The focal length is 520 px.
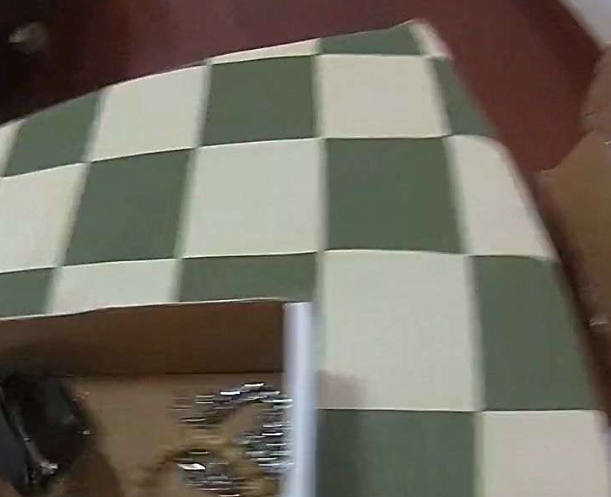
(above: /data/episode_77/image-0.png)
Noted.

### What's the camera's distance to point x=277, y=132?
0.303 m from the camera.

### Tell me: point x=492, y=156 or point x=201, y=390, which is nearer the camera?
point x=201, y=390

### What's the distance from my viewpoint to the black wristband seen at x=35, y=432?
0.203 m from the camera.

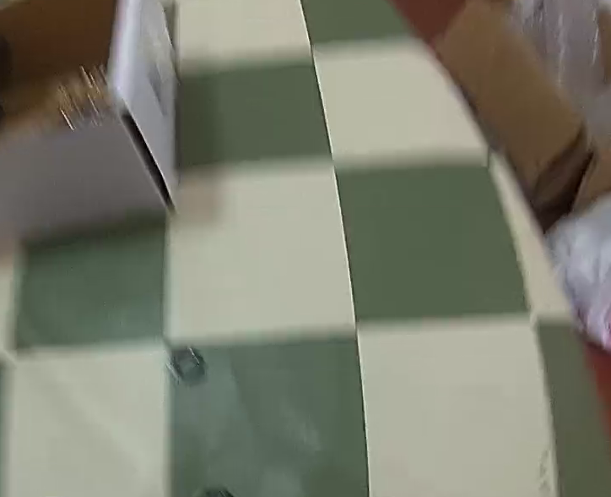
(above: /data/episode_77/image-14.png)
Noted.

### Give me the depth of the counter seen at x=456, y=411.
I'd say 0.180 m.

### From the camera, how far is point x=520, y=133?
Estimated at 0.637 m.

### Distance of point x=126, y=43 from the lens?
It's roughly 0.178 m from the lens.

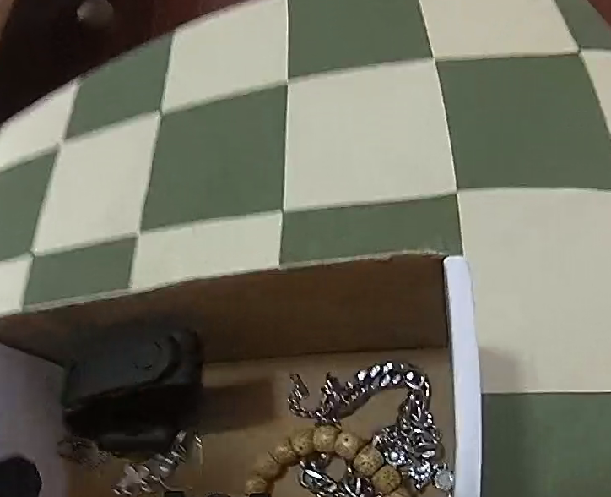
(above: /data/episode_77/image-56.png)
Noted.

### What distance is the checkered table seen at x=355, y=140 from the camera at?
Its depth is about 0.227 m.

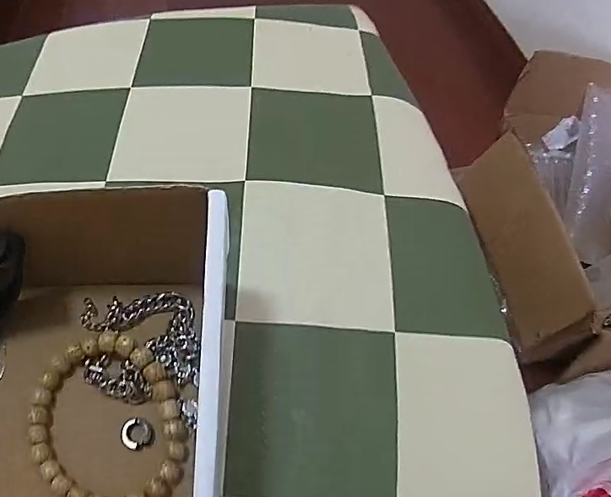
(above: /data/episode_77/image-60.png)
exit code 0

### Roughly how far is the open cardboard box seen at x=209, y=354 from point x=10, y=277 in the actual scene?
They're about 0.098 m apart.

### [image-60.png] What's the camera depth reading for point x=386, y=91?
Looks like 0.320 m.

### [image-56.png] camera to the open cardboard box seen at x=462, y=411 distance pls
Estimated at 0.102 m.

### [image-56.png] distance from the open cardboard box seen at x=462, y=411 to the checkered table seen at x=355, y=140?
That's roughly 0.148 m.

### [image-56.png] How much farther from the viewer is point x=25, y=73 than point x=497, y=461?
Something like 1.045 m.

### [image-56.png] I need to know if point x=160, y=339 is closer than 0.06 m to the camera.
no

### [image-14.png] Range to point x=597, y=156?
It's 0.549 m away.

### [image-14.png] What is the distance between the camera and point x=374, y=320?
0.197 m, roughly.

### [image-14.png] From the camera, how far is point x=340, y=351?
It's 0.191 m away.

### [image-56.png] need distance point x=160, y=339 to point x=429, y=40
It's about 0.193 m.

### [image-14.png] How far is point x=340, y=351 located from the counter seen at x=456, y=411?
approx 0.049 m

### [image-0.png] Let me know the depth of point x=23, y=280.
Approximately 0.269 m.

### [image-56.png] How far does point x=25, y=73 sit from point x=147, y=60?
The distance is about 1.155 m.

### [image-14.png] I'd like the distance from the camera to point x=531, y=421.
About 0.177 m from the camera.

